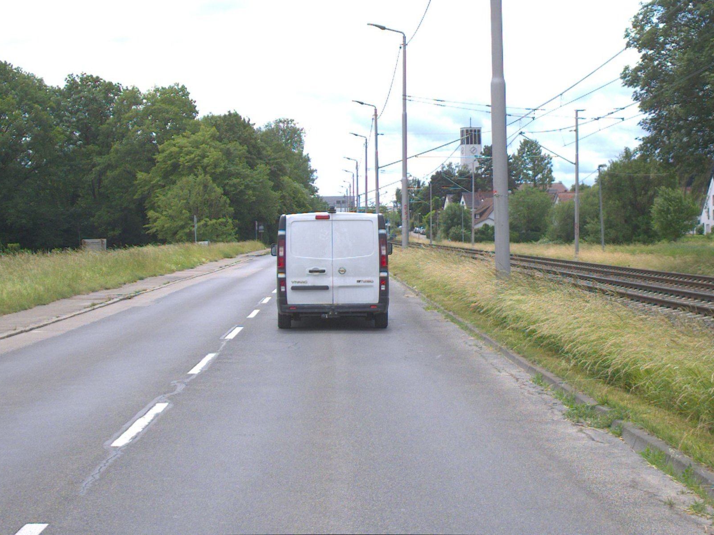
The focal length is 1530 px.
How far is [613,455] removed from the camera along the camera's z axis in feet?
35.3

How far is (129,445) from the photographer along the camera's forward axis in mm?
11160

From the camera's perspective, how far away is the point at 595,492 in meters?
9.20

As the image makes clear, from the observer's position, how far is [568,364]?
16.8 meters

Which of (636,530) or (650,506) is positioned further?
(650,506)

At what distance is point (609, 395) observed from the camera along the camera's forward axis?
13497 mm

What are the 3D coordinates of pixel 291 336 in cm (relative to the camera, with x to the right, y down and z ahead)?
(-99, 104, 2311)

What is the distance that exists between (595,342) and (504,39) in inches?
389

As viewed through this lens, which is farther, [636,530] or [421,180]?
[421,180]

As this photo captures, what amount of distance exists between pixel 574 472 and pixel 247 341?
494 inches

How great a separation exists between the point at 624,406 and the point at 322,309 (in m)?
11.6

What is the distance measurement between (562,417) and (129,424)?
11.9ft

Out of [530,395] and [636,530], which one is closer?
[636,530]

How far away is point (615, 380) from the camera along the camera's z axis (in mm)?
15038

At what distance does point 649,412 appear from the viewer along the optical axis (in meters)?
12.2

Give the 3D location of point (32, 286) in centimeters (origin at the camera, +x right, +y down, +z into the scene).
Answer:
(-713, 43, 3357)

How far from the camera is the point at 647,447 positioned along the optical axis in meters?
11.1

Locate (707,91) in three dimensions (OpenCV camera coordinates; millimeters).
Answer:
(14083, -7032, 61659)

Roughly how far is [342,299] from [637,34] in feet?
149

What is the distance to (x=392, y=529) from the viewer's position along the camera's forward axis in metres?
8.14

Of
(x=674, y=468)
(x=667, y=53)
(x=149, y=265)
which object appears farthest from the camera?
(x=667, y=53)

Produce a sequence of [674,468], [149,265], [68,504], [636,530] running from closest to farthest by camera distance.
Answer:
[636,530] < [68,504] < [674,468] < [149,265]

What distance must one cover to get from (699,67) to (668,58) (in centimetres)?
471
